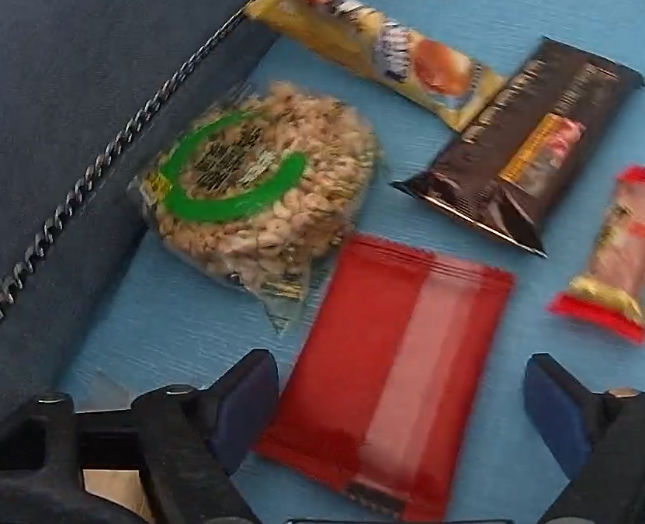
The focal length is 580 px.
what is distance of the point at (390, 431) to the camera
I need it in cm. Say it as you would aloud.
Fifteen centimetres
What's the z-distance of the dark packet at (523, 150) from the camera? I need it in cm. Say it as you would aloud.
Nineteen centimetres
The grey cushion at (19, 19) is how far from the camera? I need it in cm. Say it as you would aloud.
Fifteen centimetres
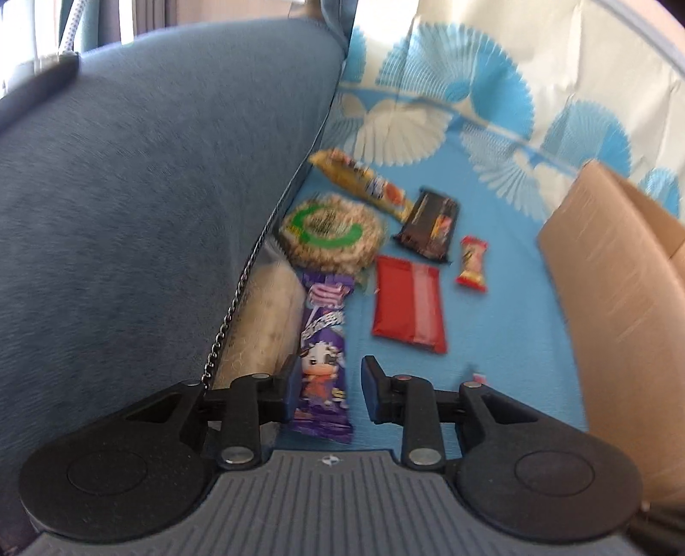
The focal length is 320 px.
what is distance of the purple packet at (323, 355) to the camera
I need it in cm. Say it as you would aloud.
Eighteen centimetres
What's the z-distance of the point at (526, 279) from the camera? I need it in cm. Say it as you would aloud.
Twenty-nine centimetres
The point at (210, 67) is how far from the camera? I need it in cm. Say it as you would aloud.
Thirteen centimetres
